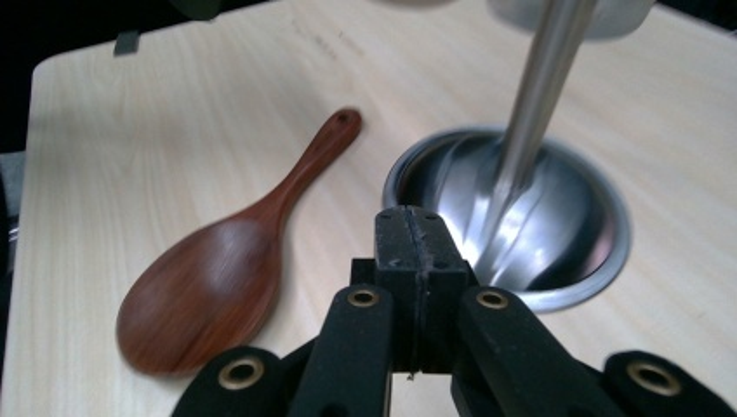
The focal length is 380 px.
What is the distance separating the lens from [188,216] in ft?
0.803

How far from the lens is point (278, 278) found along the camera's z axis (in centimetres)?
20.2

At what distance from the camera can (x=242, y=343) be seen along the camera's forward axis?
0.588 feet

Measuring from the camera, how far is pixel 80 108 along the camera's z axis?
33.0 cm

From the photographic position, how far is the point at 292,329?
0.636 feet

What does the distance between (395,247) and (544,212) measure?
0.173 metres

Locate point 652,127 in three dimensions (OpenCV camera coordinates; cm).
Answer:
(21.1, -6.0, 27.8)

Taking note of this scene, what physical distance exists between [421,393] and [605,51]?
0.348m

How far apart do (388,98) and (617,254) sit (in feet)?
0.656

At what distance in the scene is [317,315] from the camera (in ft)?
0.649

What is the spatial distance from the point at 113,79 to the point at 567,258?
41.1 cm

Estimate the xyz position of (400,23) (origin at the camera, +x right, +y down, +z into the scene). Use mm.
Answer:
(35, -196, 399)

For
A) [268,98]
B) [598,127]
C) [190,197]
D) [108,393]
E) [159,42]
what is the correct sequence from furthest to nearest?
[159,42] > [268,98] > [598,127] > [190,197] > [108,393]

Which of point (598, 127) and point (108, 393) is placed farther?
point (598, 127)

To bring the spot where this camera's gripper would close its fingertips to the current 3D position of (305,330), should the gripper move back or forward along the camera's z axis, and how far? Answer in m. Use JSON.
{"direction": "forward", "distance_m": 0.081}

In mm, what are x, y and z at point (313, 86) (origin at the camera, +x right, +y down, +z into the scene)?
(-48, -108, 332)

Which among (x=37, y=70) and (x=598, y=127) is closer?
(x=598, y=127)

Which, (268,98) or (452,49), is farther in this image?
(452,49)

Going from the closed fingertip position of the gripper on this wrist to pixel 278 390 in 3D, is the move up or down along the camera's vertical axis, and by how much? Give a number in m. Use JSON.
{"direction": "down", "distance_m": 0.019}

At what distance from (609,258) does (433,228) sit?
167 millimetres

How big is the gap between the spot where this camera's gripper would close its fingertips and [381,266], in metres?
0.039

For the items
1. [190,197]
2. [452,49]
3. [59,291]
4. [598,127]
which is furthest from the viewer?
[452,49]

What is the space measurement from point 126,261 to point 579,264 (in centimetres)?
26.2

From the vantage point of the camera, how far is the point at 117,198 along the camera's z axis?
0.259m

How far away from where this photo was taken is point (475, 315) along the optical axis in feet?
0.211

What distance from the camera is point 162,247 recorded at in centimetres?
23.1

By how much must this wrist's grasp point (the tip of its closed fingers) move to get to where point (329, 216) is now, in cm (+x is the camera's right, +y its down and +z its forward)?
(-3.3, -0.2, 12.6)
